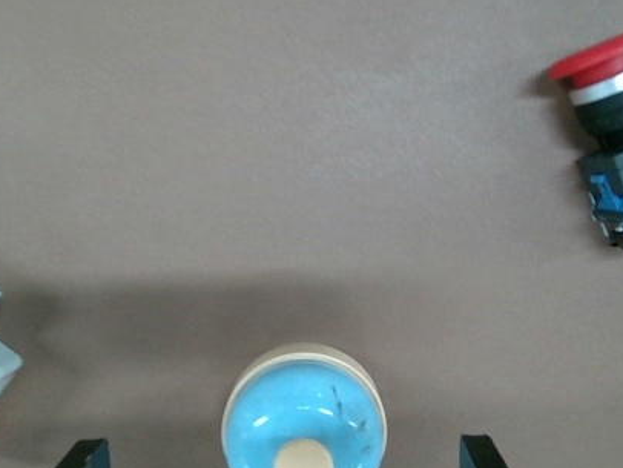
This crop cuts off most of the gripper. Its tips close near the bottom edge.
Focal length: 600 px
Report the distance the red-capped push button at <594, 65> lies ahead of the fingertips along the gripper's heading. [cm] Tell me briefly. -> Something like 5.7 centimeters.
left/right distance from the fingertips to the red-capped push button at <594, 65>
[cm] Tell me briefly. -> Close to 10.7 centimeters right.
